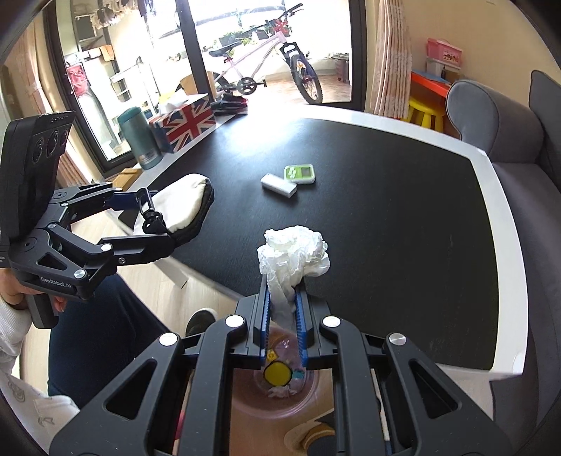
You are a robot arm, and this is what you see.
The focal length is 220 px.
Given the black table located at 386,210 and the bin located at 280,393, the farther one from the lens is the bin.
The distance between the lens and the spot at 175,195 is 16cm.
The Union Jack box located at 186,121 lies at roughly 46cm from the camera.
